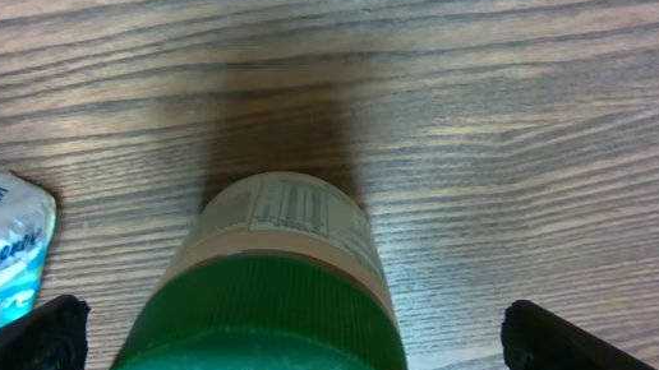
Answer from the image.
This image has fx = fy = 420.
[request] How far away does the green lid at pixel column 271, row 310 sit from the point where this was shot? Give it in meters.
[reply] 0.077
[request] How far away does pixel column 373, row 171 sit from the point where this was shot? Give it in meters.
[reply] 0.149
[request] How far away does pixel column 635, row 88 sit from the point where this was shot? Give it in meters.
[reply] 0.142
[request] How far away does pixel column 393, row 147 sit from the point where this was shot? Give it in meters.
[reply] 0.146
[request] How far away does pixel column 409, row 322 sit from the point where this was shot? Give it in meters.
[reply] 0.172
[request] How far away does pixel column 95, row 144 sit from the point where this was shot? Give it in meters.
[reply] 0.142
